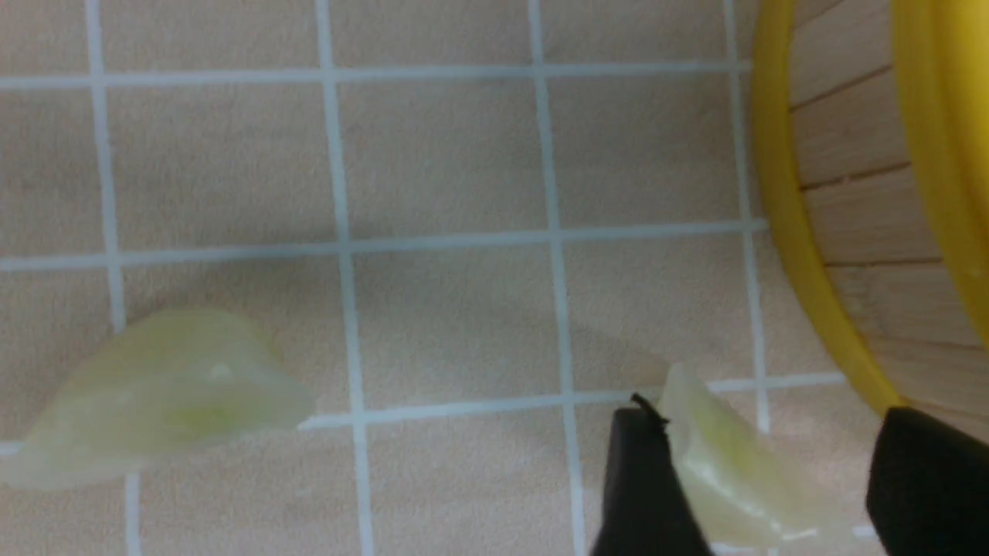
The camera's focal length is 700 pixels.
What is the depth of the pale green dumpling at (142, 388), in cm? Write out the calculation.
Physical size ≈ 2.9 cm
Edge pixels: (126, 329), (162, 458)
Size in the image = √((162 - 126)² + (458 - 329)²) = 134 px
Depth = focal length · physical size / size in the image = 700 · 2.9 / 134 = 15.1 cm
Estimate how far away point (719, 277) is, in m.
0.17
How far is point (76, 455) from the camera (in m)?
0.15
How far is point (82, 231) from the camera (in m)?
0.15
